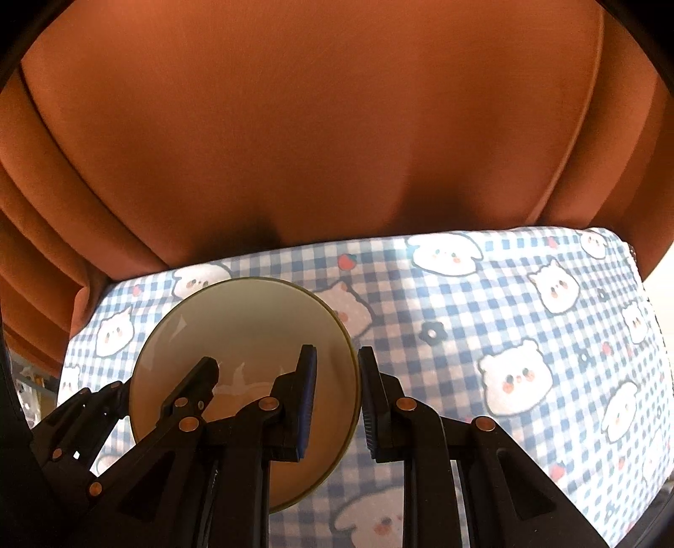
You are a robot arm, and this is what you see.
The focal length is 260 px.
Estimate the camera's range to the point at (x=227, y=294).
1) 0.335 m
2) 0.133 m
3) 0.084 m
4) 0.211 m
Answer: 2) 0.133 m
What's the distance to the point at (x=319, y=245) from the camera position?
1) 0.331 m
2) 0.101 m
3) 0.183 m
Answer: 1) 0.331 m
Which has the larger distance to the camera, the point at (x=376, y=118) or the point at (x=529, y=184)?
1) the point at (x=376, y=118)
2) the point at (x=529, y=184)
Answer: 2) the point at (x=529, y=184)
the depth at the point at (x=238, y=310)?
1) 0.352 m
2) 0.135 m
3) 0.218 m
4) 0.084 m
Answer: 2) 0.135 m
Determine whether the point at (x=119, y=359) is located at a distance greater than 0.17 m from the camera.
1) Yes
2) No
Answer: 1) Yes
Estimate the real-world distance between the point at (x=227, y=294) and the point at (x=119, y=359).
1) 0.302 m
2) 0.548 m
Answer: 1) 0.302 m
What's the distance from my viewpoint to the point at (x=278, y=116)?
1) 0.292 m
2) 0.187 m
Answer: 2) 0.187 m
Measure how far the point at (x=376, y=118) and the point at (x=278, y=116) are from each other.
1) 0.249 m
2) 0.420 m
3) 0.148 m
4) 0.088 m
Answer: 4) 0.088 m
